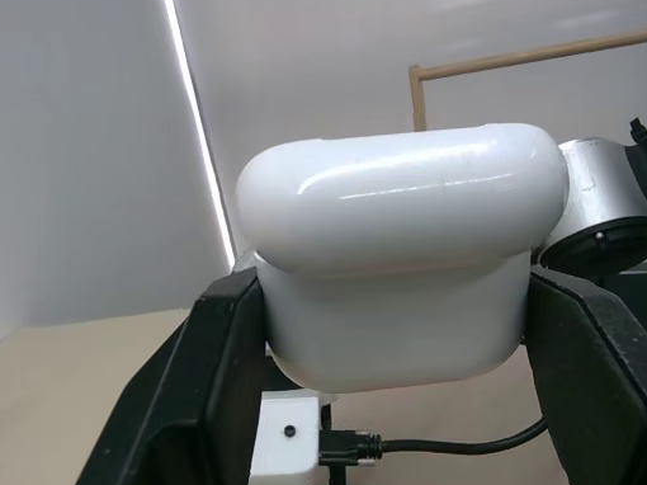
distance from camera to the case seen at (401, 257) (inches)	3.1
the point at (463, 146) camera depth (inches)	3.0
the point at (398, 192) observed depth (inches)	2.9
nearest to cam (the point at (453, 154)|the point at (298, 466))	point at (453, 154)
camera range to the point at (362, 318) (inches)	3.5
